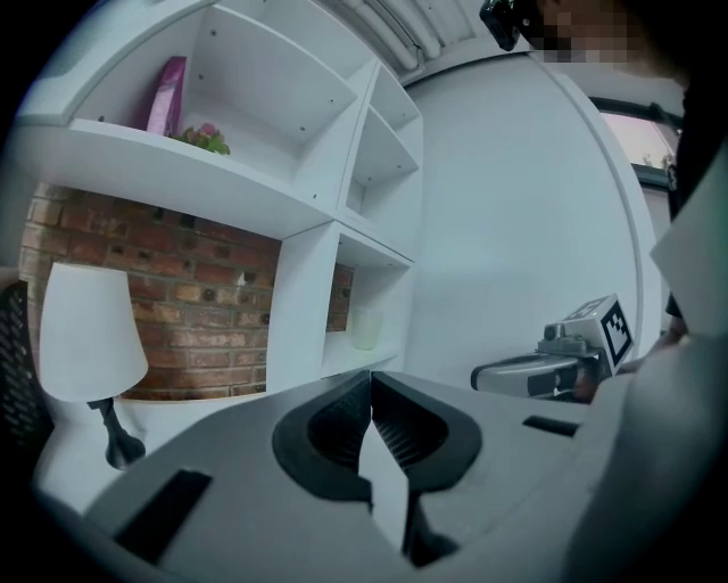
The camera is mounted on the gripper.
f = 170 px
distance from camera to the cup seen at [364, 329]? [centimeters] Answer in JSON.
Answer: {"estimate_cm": 39.7}
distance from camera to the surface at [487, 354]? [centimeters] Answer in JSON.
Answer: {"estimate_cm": 43.6}
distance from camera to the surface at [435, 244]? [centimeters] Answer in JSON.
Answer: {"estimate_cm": 58.9}
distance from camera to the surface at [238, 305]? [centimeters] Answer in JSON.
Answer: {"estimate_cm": 40.4}
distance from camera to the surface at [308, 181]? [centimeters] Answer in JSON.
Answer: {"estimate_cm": 32.7}
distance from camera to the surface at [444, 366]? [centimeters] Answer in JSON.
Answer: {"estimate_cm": 51.1}
